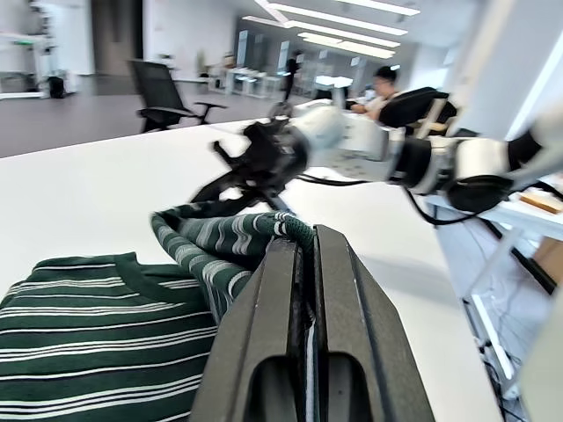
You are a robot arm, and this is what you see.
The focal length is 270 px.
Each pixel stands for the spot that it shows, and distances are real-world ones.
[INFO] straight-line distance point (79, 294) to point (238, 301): 27.1 centimeters
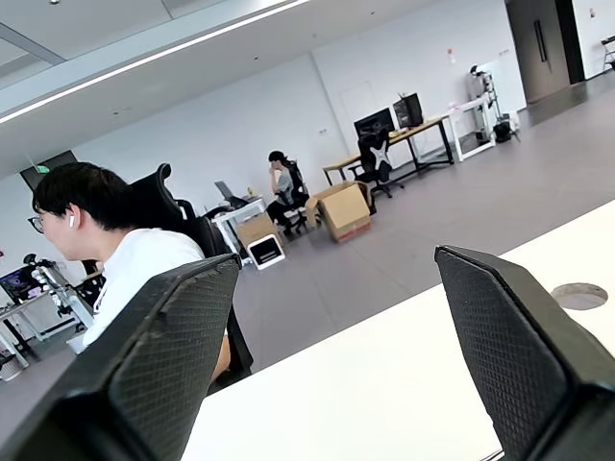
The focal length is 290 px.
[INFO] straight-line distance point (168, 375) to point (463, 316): 7.8 centimeters
